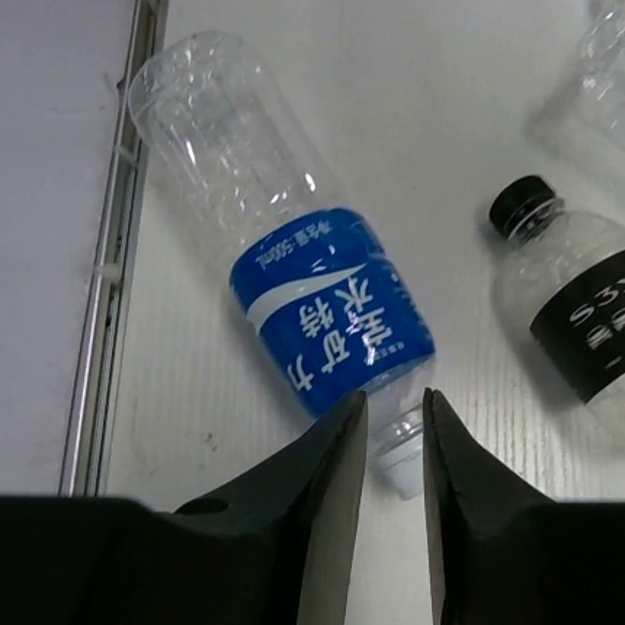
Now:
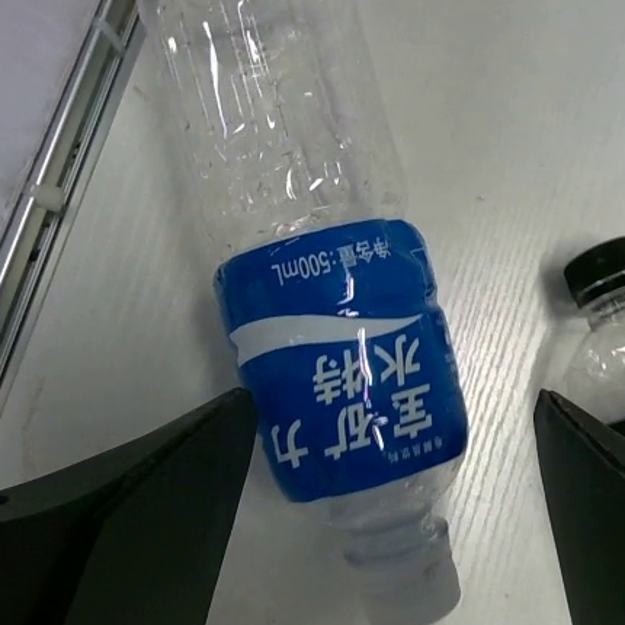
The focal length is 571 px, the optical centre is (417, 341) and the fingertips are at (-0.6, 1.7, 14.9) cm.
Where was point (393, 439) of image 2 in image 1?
[364, 348]
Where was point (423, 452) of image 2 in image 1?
[389, 353]
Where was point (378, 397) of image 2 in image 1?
[346, 323]
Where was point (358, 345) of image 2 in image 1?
[324, 292]
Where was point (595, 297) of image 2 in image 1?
[515, 225]
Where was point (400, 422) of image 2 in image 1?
[366, 336]
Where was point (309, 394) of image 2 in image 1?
[301, 334]
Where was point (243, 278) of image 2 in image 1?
[242, 272]
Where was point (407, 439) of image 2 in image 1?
[375, 346]
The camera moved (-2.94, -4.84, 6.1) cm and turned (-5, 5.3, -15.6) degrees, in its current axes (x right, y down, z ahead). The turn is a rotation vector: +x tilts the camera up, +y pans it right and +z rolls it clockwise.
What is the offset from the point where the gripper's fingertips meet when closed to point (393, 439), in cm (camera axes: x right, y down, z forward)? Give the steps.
Same point in image 1: (364, 348)
Lens distortion: small
With the camera's turn undone = (364, 348) rotated by (5, -5.3, 15.6) degrees = (317, 276)
Disparity in y = 276 - 439 = -163 px
Pixels from centre = 276 - 341 = -65 px
Depth = (focal length · move down - pixels from centre · move ahead) / disparity = (571 · (-4.84) - (-65) · 6.1) / (-163) = (-2763.64 - (-396.5)) / (-163) = -2367.14 / (-163) = 14.5 cm
Right of the camera = (x - centre x) · depth / focal length = (393 - 417) · 14.5 / 571 = -0.6 cm
Down from the camera = (y - centre y) · depth / focal length = (439 - 341) · 14.5 / 571 = 2.5 cm
From the fingertips = (right, down, depth) - fingertips = (-0.6, 2.5, 14.5) - (-0.6, 1.7, 14.9) = (0.0, 0.8, -0.4) cm
Between the fingers? yes
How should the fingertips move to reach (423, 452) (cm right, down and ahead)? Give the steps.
Same point in image 1: (389, 353)
Lens distortion: small
With the camera's turn undone = (389, 353) rotated by (5, -5.3, 15.6) degrees = (341, 288)
Disparity in y = 288 - 452 = -164 px
Pixels from centre = 288 - 341 = -53 px
Depth = (focal length · move down - pixels from centre · move ahead) / disparity = (571 · (-4.84) - (-53) · 6.1) / (-164) = (-2763.64 - (-323.3)) / (-164) = -2440.34 / (-164) = 14.9 cm
Right of the camera = (x - centre x) · depth / focal length = (423 - 417) · 14.9 / 571 = 0.2 cm
Down from the camera = (y - centre y) · depth / focal length = (452 - 341) · 14.9 / 571 = 2.9 cm
From the fingertips = (right, down, depth) - fingertips = (0.2, 2.9, 14.9) - (-0.6, 1.7, 14.9) = (0.8, 1.2, 0.0) cm
Between the fingers? yes
